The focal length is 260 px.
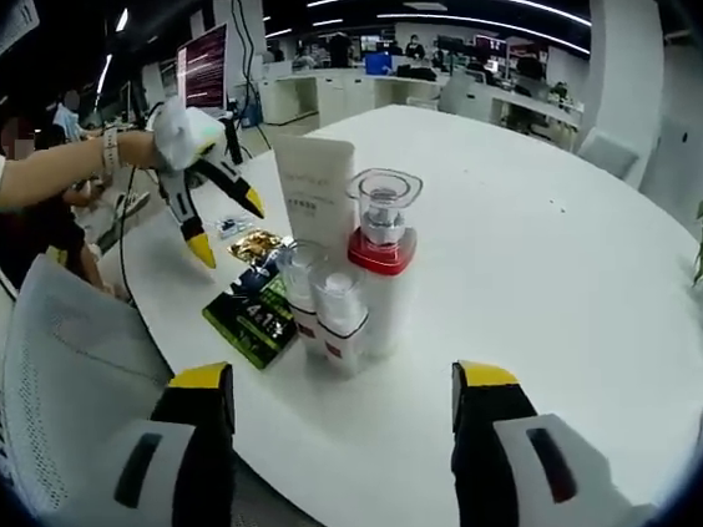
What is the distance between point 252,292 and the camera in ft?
0.962

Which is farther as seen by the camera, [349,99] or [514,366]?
[349,99]

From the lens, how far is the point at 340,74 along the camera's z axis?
2.312m

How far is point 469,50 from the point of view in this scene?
3.124m

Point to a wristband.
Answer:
(110, 150)

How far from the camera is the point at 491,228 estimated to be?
36.3 centimetres

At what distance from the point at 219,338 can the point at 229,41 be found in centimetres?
60.1

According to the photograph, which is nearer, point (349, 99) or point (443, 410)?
point (443, 410)

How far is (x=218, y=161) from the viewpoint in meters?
0.295

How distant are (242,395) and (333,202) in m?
0.191

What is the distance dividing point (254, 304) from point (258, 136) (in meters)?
3.274

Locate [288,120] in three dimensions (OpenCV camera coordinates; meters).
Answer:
(-0.875, -2.001, 3.226)

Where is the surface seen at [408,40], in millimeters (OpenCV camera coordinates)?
(1139, -4263, 3631)

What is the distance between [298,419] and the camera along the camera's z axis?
0.638 ft

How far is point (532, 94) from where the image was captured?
210.0 centimetres

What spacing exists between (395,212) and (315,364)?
6.42 inches

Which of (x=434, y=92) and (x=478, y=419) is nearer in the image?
(x=478, y=419)

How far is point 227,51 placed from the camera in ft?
1.298
